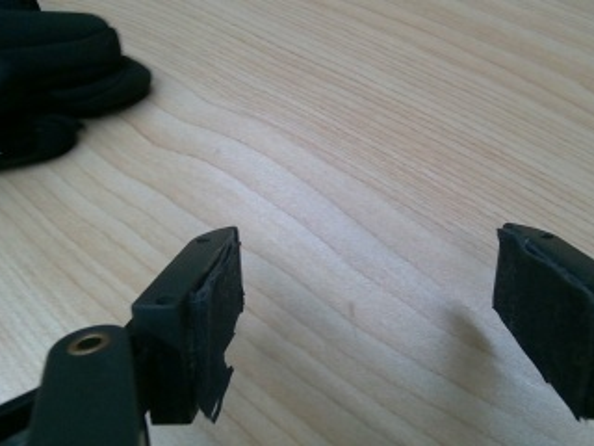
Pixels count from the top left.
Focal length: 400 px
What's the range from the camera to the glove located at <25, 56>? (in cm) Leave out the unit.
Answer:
14.0
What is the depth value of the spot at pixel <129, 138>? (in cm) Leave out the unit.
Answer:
15.7
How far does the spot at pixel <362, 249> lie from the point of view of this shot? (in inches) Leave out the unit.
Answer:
4.9
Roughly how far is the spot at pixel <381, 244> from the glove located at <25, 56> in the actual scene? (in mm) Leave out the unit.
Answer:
131
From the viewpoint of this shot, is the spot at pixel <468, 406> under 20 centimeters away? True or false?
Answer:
True
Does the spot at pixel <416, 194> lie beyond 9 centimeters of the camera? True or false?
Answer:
True
